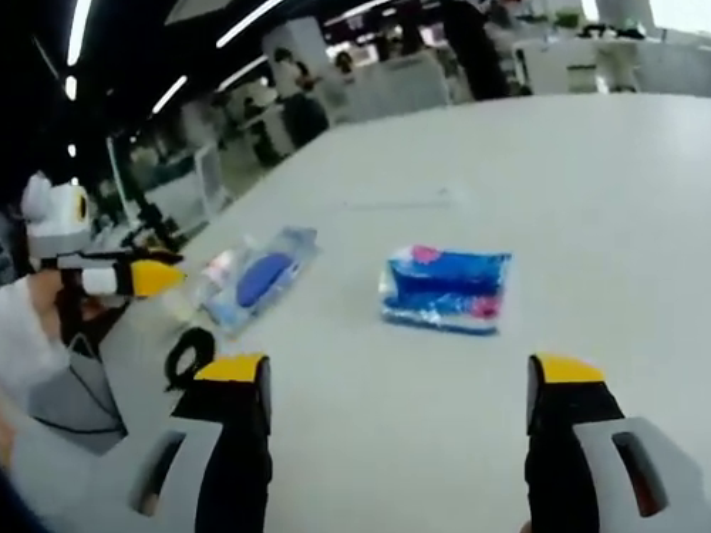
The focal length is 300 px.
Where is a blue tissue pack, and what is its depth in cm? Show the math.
Pixel: (447, 287)
Endpoints: (381, 282), (502, 295)
Span in pixels = sqrt((502 - 381)**2 + (295 - 282)**2) = 122 px
True span ~ 13.2 cm
Depth = focal length * true span / span in pixels = 300 * 13.2 / 122 = 32.5 cm
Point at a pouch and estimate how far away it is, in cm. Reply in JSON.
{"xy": [259, 277], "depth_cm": 44.0}
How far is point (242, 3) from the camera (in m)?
3.071
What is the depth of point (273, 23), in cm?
377.8
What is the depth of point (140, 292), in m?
0.172
